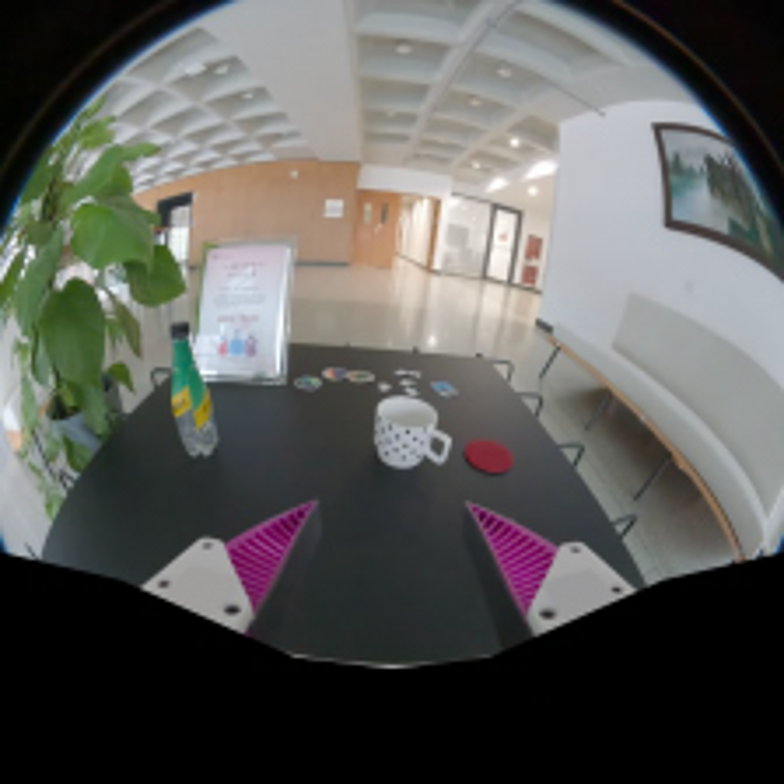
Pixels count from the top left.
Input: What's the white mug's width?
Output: approx. 98 mm
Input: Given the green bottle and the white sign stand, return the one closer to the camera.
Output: the green bottle
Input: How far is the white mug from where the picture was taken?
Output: approx. 423 mm
